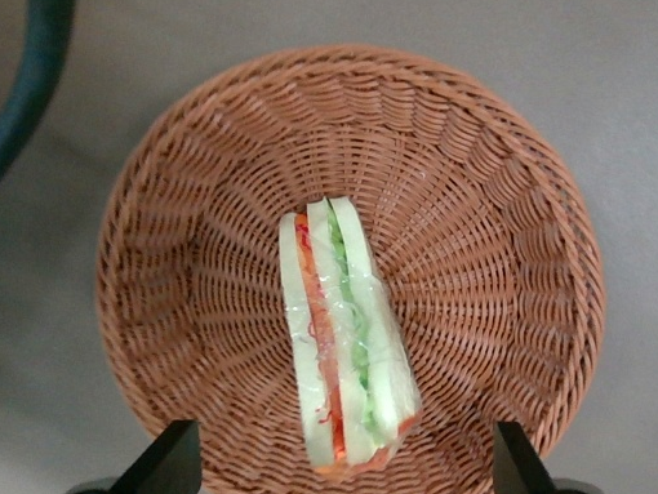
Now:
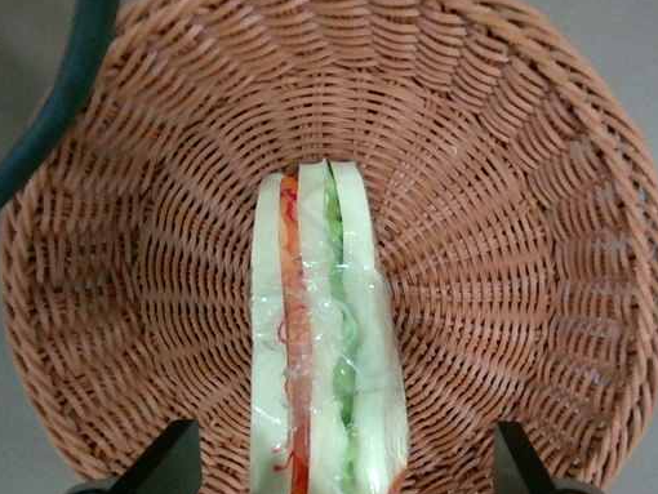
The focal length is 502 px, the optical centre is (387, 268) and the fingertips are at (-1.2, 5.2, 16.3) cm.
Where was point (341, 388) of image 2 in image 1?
[357, 362]
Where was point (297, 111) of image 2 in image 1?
[299, 163]
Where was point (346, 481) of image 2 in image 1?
[368, 423]
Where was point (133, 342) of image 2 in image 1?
[197, 356]
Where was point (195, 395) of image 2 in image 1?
[250, 392]
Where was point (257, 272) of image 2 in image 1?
[287, 290]
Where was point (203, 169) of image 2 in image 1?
[233, 216]
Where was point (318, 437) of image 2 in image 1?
[346, 397]
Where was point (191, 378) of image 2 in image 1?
[246, 379]
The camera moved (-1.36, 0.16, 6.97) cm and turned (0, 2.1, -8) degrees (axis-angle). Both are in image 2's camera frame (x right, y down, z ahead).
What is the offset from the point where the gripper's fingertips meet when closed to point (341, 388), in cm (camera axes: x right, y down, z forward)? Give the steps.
Match in image 1: (357, 362)
Lens distortion: small
Without the rotation = (357, 362) rotated by (0, -2.1, 8) degrees = (326, 356)
Parallax in y = 356 − 388 = -32 px
Pixels from centre = 356 − 268 = 88 px
Depth = (focal length × move down − pixels from centre × move ahead) ÷ parallax = (502 × 0.16 − 88 × 6.97) ÷ (-32) = (80.32 − 613.36) ÷ (-32) = -533.04 ÷ (-32) = 16.7 cm
Right of the camera = (x − centre x) × depth ÷ focal length = (341 − 387) × 16.7 ÷ 502 = -1.5 cm
Down from the camera = (y − centre y) × depth ÷ focal length = (388 − 268) × 16.7 ÷ 502 = 4.0 cm
From the fingertips = (right, down, depth) − fingertips = (-1.5, 4.0, 16.7) − (-1.2, 5.2, 16.3) = (-0.3, -1.2, 0.4) cm
Between the fingers? maybe
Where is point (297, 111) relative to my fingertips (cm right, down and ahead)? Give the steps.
Match in image 1: (299, 163)
Lens distortion: small
Without the rotation = (299, 163) rotated by (0, -2.1, 8) degrees = (296, 150)
Parallax in y = 150 − 111 = 39 px
Pixels from centre = 150 − 268 = -118 px
Depth = (focal length × move down − pixels from centre × move ahead) ÷ parallax = (502 × 0.16 − (-118) × 6.97) ÷ 39 = (80.32 − (-822.46)) ÷ 39 = 902.78 ÷ 39 = 23.1 cm
Right of the camera = (x − centre x) × depth ÷ focal length = (297 − 387) × 23.1 ÷ 502 = -4.1 cm
Down from the camera = (y − centre y) × depth ÷ focal length = (111 − 268) × 23.1 ÷ 502 = -7.2 cm
From the fingertips = (right, down, depth) − fingertips = (-4.1, -7.2, 23.1) − (-1.2, 5.2, 16.3) = (-2.9, -12.4, 6.8) cm
Between the fingers? no
